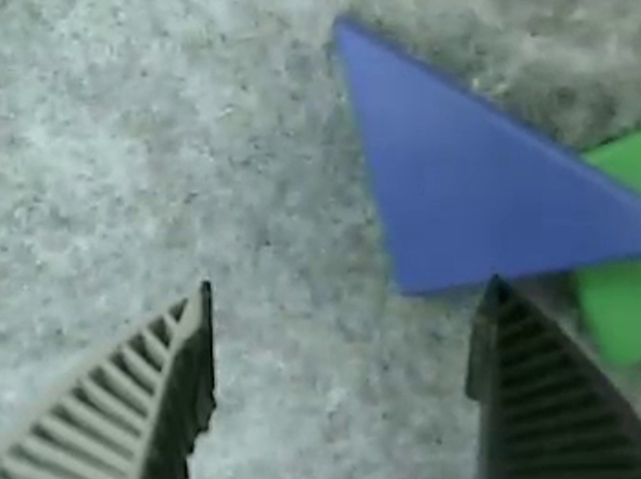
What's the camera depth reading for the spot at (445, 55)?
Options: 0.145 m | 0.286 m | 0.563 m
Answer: 0.145 m
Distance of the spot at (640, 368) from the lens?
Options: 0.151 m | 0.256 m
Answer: 0.151 m
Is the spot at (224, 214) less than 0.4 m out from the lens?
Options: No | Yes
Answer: Yes
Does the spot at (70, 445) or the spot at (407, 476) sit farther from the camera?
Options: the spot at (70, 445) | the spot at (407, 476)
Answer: the spot at (407, 476)
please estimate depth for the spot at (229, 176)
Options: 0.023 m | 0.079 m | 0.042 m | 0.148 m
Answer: 0.148 m
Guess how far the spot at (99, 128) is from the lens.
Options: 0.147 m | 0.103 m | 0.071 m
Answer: 0.147 m
